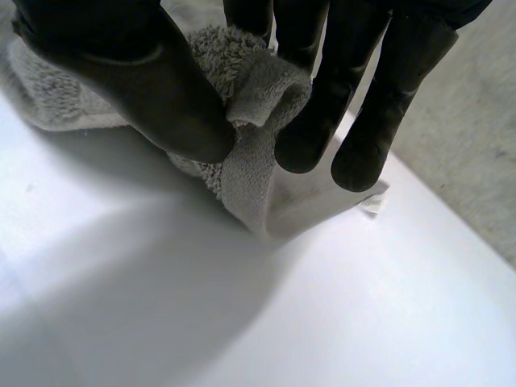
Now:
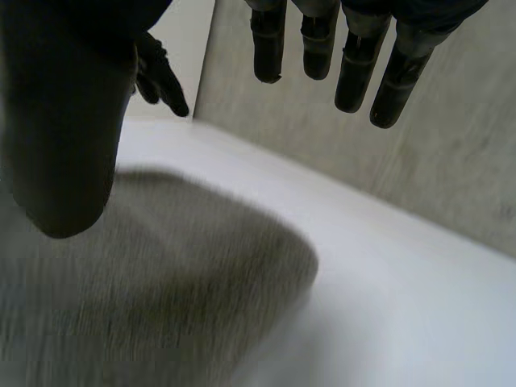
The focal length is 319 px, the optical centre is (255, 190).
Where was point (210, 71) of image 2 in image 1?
out of view
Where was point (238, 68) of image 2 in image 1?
out of view
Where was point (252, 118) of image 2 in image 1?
out of view
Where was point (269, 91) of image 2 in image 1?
out of view
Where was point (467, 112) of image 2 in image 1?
out of view
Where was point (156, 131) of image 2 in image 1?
out of view
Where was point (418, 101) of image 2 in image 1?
out of view
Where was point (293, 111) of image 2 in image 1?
out of view
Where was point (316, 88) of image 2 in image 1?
out of view
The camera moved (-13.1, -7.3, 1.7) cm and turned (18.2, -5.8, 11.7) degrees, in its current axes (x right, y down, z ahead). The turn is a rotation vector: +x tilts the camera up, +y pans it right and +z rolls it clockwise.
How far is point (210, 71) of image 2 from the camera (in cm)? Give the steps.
Match in image 1: out of view, so can't triangulate
Depth by eye: about 89.4 cm
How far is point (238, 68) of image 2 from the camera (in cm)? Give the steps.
Match in image 1: out of view, so can't triangulate
Depth by eye: about 83.5 cm
